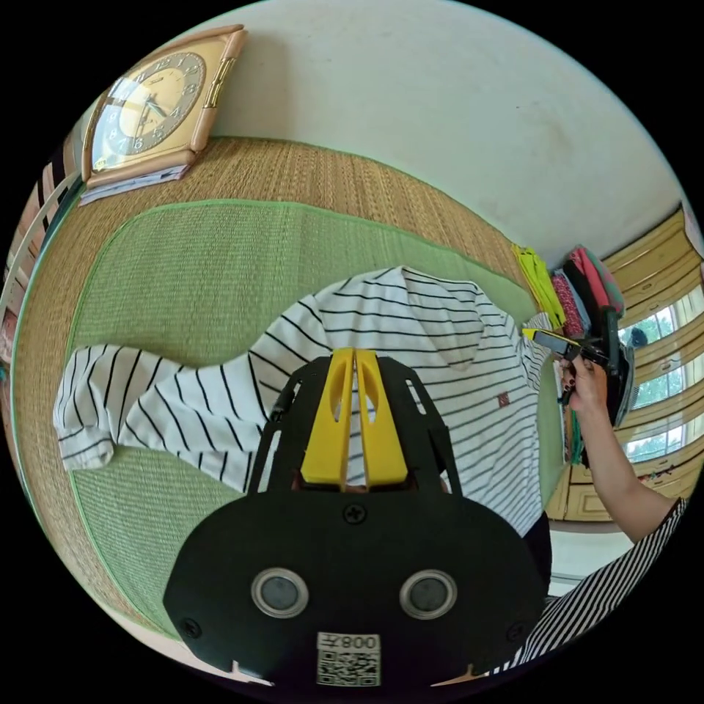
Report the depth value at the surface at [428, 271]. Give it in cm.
The surface at [428, 271] sits about 28.9 cm away.
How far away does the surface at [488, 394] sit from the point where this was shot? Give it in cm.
The camera is 27.2 cm from the surface at [488, 394].
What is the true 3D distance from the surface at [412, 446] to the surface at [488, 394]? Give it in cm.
Just about 27.1 cm.
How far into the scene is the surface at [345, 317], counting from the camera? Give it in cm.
Roughly 21.0 cm from the viewpoint.
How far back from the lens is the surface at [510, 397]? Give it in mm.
Somewhere near 297 mm.
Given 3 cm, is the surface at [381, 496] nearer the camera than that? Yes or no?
no
